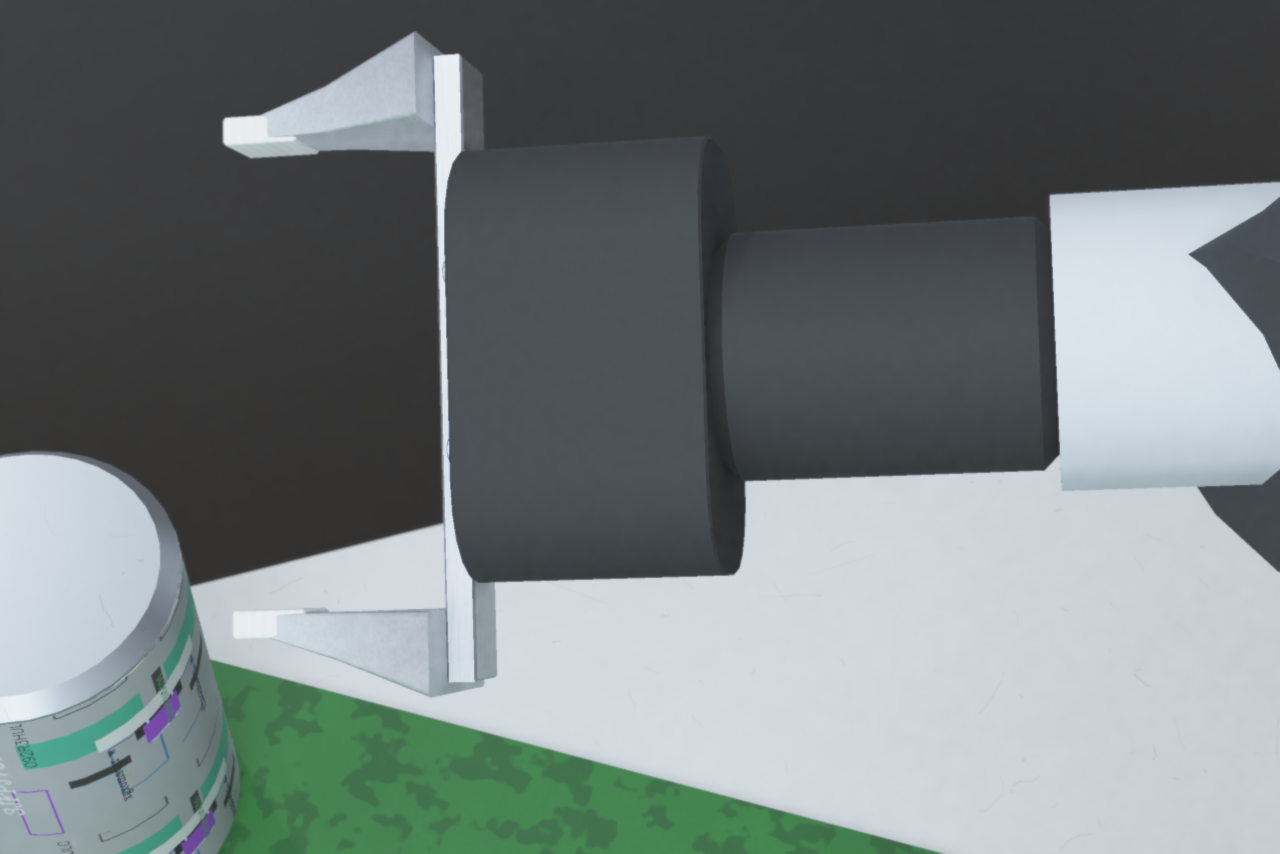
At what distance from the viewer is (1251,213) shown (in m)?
0.43

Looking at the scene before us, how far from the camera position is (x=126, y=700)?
0.53 meters

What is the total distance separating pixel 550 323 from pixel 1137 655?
27.5 cm

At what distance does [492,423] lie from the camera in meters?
0.44

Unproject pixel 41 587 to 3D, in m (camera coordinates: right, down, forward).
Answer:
(-0.135, 0.036, 0.534)

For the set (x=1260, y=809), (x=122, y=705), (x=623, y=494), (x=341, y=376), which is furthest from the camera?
(x=341, y=376)

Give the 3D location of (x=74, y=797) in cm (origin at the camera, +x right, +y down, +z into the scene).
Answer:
(-13.1, 8.6, 54.8)

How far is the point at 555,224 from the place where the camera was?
0.44 meters

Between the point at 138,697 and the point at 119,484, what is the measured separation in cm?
5.1

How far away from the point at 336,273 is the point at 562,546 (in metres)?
0.51

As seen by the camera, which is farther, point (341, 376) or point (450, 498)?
point (341, 376)

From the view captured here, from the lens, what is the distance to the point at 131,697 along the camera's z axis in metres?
0.53

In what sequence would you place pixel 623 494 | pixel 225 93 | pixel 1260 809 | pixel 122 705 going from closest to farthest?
pixel 623 494 → pixel 122 705 → pixel 1260 809 → pixel 225 93

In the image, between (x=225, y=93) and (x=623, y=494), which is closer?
(x=623, y=494)

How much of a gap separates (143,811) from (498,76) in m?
0.39

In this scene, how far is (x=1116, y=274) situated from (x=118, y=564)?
240 millimetres

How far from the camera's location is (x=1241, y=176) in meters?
1.07

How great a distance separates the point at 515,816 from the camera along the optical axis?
62.2 cm

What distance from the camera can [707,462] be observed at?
1.430 ft

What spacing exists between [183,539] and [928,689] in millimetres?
485

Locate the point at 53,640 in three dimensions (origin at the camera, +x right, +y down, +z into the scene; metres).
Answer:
(-0.130, 0.047, 0.526)

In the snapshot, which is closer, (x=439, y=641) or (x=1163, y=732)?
(x=439, y=641)

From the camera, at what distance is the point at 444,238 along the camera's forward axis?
0.45m
